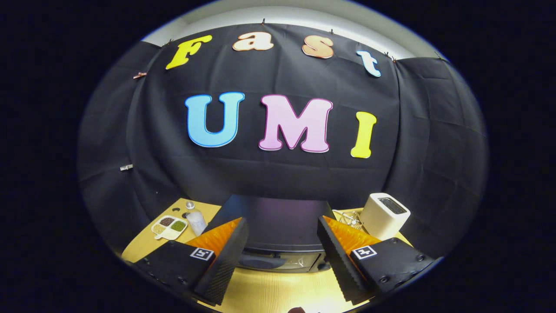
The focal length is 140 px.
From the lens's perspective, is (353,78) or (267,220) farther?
(353,78)

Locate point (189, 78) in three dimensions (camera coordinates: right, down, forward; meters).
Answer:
(-0.551, -0.572, 0.555)

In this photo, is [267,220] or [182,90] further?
[182,90]

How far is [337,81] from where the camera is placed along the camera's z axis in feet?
2.128

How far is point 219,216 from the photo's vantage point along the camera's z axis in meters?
0.300

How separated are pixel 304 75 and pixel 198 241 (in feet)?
2.764

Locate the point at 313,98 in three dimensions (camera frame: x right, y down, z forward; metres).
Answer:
(0.164, -0.388, 0.667)

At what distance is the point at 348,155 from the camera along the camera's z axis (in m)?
0.762

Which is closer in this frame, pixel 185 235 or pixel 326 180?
pixel 185 235

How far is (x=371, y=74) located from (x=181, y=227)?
1423 millimetres

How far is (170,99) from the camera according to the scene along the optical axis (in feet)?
1.877

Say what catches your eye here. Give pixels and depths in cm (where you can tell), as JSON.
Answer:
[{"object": "white toaster", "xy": [384, 215], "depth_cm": 38.9}, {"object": "thin wire rack", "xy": [349, 218]}, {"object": "oven", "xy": [278, 221], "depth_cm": 30.7}, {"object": "clear bottle", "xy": [196, 220]}, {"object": "white tray", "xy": [170, 227]}]

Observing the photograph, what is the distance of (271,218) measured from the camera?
12.54 inches

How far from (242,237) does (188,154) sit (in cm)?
74.5

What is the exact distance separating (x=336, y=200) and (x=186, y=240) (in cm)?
84.1

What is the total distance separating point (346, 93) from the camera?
671 millimetres

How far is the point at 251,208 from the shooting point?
35.3 centimetres

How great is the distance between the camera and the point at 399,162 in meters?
0.755
